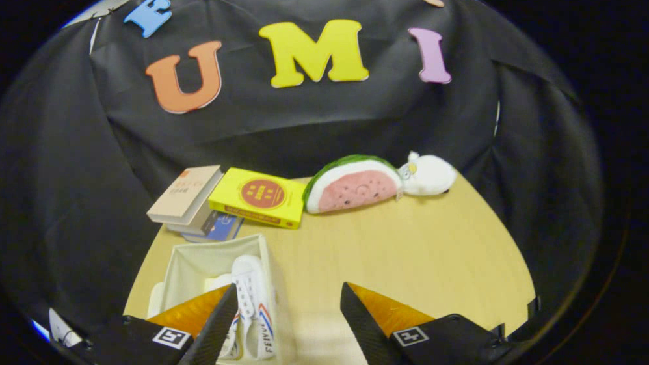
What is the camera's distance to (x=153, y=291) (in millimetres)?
341

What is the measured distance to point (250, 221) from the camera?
1.906 feet

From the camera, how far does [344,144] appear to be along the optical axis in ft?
2.637

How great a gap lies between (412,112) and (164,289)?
3.214 ft

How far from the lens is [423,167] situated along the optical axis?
23.30 inches

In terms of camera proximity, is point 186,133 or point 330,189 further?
point 186,133

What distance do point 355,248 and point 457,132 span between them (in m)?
0.788

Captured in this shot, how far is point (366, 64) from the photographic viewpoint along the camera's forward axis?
2.106ft

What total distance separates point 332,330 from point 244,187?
485 mm

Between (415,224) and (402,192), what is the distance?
12.2 cm

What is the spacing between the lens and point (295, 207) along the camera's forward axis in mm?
565

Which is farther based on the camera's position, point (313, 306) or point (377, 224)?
point (377, 224)

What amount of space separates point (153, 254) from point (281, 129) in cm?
68.3

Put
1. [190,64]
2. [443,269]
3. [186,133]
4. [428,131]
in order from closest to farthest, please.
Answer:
[443,269], [190,64], [186,133], [428,131]

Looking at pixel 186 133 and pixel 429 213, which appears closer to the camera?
pixel 429 213

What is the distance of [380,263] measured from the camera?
444mm

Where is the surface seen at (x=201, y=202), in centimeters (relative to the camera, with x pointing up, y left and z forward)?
(-6.2, 35.0, 52.7)

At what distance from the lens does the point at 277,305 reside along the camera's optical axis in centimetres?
25.1

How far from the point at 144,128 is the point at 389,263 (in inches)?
42.20

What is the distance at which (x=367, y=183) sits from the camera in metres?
0.563

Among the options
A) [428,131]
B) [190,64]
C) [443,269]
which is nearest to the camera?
[443,269]

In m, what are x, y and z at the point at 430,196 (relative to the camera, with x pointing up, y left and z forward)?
(-0.048, -0.363, 0.645)

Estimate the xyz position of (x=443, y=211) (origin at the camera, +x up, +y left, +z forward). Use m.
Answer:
(-0.095, -0.378, 0.578)
